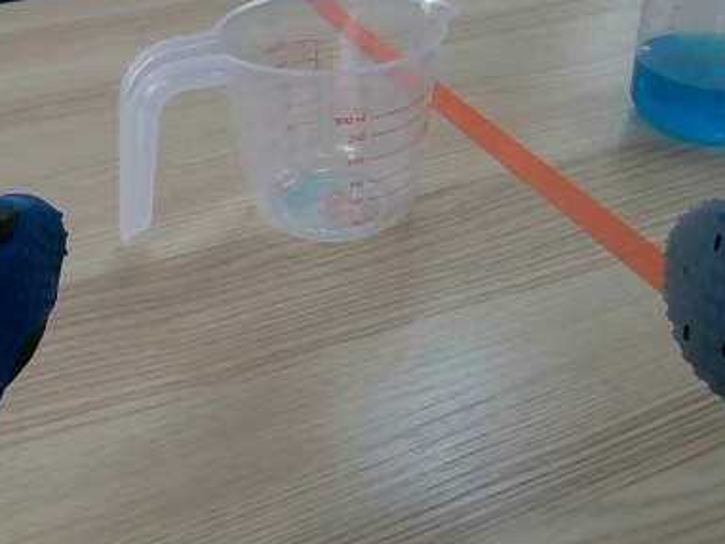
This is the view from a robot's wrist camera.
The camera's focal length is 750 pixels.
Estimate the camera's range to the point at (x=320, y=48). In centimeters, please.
32 centimeters from the camera.
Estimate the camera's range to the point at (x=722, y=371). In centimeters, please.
10 centimeters from the camera.
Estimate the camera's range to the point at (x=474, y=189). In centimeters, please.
36 centimeters from the camera.
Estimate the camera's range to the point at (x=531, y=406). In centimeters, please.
25 centimeters from the camera.
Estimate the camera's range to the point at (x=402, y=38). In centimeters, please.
31 centimeters from the camera.
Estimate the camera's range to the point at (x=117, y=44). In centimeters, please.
50 centimeters from the camera.
